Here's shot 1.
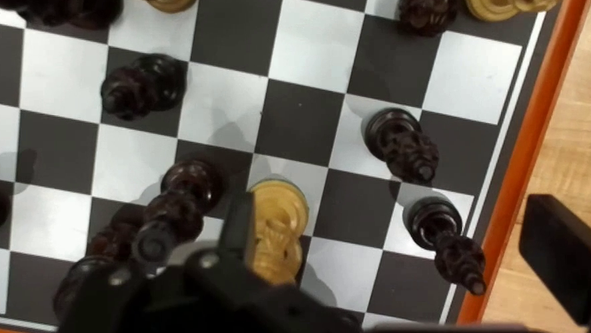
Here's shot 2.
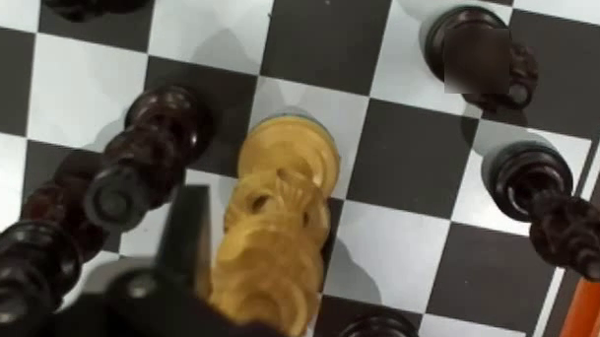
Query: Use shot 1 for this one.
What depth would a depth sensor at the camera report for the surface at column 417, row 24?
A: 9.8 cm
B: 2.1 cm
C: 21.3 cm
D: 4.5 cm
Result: C
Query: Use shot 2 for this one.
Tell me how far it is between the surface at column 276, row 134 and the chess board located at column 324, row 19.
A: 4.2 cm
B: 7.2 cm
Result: A
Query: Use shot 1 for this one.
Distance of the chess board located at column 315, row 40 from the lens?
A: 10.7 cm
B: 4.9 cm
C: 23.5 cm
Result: C
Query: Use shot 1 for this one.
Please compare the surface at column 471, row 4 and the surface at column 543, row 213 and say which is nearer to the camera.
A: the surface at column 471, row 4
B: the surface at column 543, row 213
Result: B
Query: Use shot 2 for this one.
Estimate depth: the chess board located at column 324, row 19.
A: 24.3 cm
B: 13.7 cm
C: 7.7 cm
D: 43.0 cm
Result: A
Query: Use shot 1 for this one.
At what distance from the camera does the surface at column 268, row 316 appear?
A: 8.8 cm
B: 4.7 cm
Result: A
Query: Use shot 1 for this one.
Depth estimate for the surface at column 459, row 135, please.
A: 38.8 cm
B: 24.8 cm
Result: B
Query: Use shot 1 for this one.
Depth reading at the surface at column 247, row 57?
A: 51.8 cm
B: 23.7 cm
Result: B
